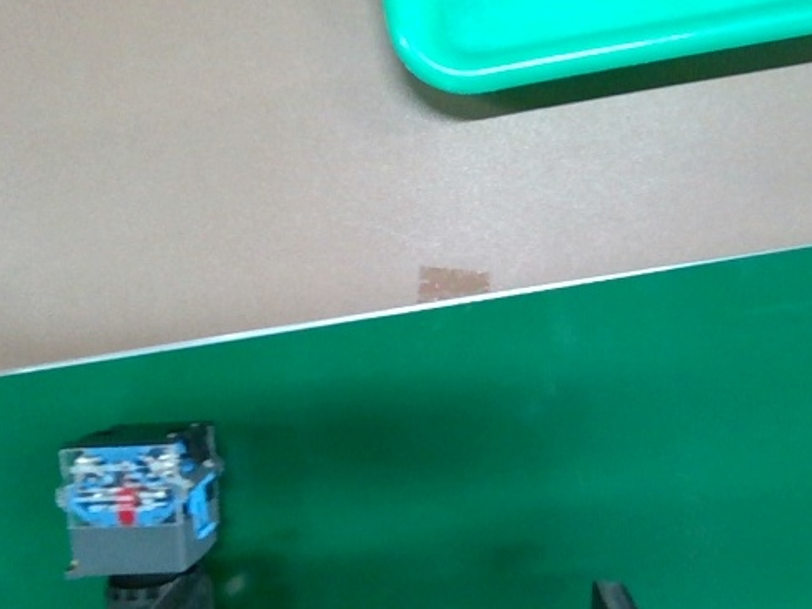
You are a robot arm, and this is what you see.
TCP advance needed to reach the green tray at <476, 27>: 11.1 centimetres
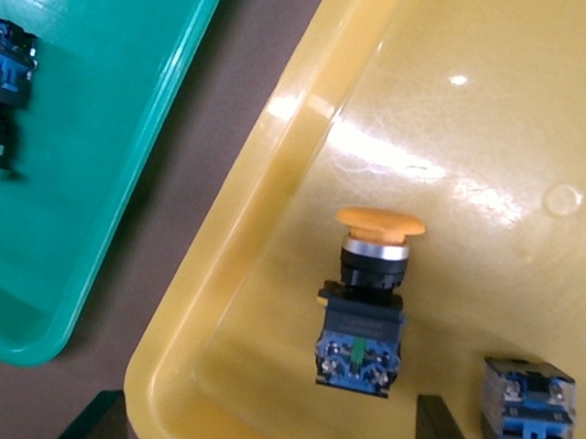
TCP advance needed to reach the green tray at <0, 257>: 11.0 centimetres
